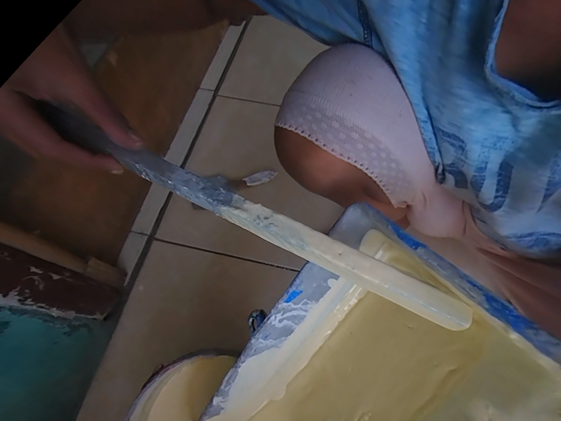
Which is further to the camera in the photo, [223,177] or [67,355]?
[223,177]

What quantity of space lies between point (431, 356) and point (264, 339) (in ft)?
0.44

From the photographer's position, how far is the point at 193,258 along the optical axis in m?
0.58

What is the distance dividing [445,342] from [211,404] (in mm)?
217

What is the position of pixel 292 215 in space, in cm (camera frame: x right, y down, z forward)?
(2.3, 0.9, 59.2)

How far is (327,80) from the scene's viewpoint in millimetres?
214

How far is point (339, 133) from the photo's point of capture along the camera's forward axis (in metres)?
0.21

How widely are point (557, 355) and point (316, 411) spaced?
0.665 ft

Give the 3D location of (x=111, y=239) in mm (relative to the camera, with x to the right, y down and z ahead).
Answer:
(-296, 51, 517)

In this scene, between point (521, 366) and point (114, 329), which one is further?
point (114, 329)

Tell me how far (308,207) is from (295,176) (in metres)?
0.34

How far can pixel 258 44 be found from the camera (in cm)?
85.6

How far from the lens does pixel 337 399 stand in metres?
0.25

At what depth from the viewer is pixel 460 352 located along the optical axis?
0.20m

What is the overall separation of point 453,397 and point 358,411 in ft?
0.26

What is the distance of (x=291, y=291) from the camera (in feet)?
0.81

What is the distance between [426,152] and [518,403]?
0.17m

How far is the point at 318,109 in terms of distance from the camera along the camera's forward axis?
0.21 meters

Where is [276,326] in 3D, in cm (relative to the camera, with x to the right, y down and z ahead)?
(-0.4, 10.1, 25.9)

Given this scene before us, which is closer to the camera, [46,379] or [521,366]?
[521,366]

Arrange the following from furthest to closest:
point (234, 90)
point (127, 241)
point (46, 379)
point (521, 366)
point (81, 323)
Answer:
point (234, 90), point (127, 241), point (81, 323), point (46, 379), point (521, 366)

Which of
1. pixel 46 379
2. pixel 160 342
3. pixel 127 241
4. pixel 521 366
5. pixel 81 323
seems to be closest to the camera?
pixel 521 366

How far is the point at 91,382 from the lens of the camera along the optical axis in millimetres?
487
